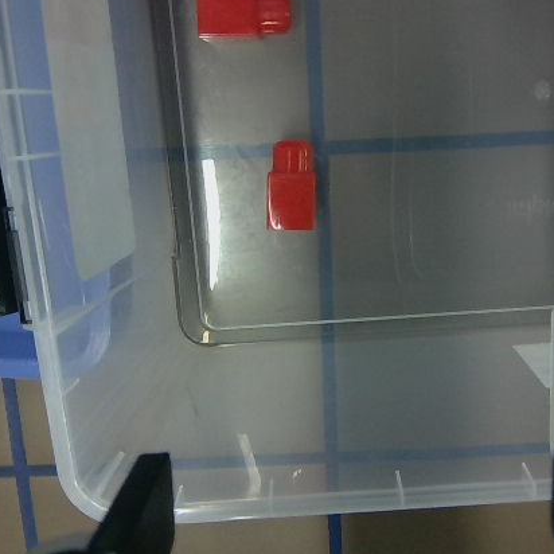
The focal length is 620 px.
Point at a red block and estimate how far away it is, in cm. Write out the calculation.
Location: (293, 176)
Opposite edges: (291, 141), (291, 229)
Span in the image = 229 − 141 = 88 px
Physical span ≈ 5.8 cm
Depth = focal length × physical span ÷ span in the image = 620 × 5.8 ÷ 88 = 40.9 cm
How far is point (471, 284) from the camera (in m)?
0.45
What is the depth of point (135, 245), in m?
0.38
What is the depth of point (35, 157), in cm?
27.3
